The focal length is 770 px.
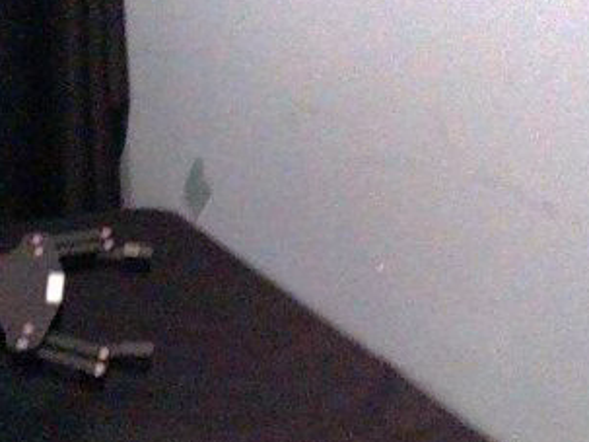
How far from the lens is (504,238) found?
1.707 ft

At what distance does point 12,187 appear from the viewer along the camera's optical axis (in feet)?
3.382

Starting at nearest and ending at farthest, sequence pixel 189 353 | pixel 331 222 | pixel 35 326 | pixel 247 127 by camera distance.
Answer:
pixel 35 326
pixel 189 353
pixel 331 222
pixel 247 127

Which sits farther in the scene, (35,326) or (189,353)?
(189,353)

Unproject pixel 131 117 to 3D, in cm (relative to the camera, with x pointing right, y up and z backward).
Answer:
(-21.9, 13.7, -103.7)

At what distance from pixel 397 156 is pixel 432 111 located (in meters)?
0.053

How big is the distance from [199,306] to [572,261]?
1.169 ft

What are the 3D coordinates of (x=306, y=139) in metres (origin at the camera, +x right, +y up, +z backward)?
(0.010, 0.073, -0.701)

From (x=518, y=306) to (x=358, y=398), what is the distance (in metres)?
0.141

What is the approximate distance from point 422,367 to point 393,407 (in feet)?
0.178

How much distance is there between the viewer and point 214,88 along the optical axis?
2.731 feet

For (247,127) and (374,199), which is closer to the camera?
(374,199)

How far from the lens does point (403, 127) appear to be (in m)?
0.590

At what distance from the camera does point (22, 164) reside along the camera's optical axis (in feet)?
3.376

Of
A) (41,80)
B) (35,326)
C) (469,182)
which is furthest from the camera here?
(41,80)

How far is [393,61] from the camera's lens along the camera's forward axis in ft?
1.929

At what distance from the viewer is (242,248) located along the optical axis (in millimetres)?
831

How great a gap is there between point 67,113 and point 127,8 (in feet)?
0.512

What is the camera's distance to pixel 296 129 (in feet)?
2.333

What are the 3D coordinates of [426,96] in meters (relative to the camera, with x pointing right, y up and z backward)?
(0.096, 0.090, -0.565)

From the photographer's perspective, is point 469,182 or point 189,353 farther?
point 189,353

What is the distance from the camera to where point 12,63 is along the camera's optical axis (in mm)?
985

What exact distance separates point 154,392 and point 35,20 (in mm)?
609
